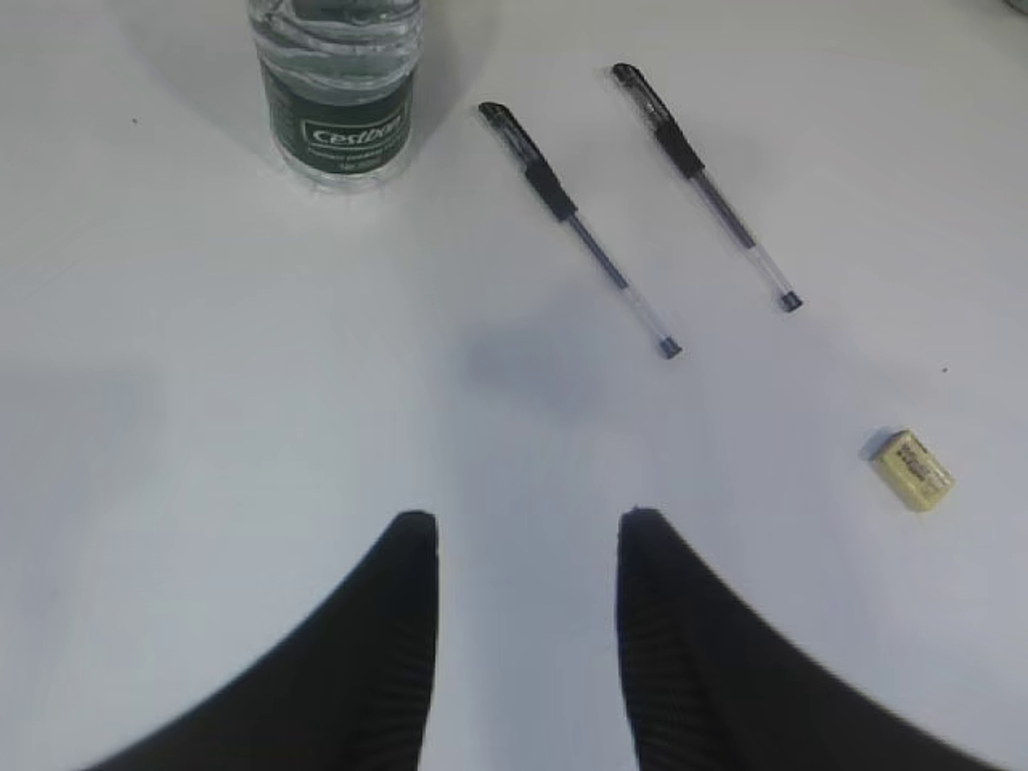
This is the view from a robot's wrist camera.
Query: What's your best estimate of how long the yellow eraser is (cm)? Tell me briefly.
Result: The maximum extent of the yellow eraser is roughly 3.4cm.
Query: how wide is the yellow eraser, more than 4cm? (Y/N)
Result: N
